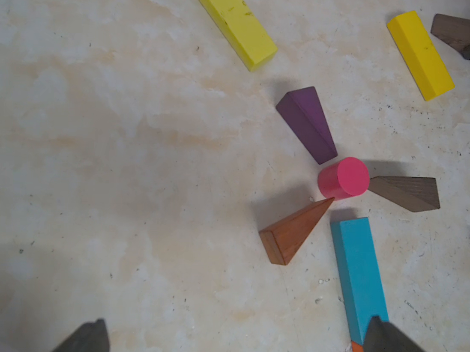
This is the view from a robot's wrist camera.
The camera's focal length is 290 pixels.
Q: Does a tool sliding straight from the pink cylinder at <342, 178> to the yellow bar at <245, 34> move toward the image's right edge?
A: no
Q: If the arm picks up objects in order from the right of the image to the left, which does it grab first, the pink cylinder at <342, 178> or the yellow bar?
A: the pink cylinder
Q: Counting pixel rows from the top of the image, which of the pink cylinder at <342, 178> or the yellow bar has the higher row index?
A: the pink cylinder
